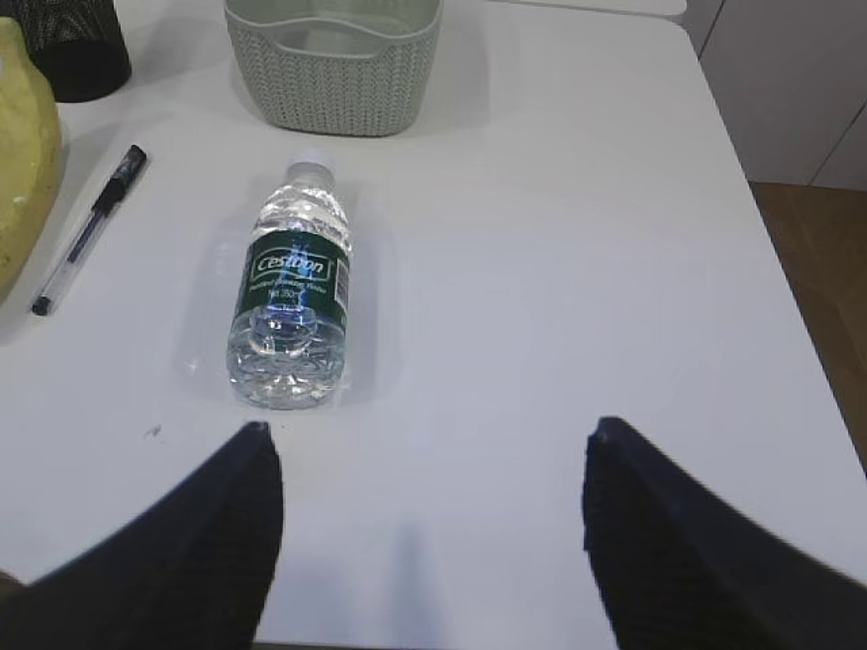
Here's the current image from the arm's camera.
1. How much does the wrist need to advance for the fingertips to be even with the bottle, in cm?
Approx. 21.1 cm.
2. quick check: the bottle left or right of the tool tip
Left.
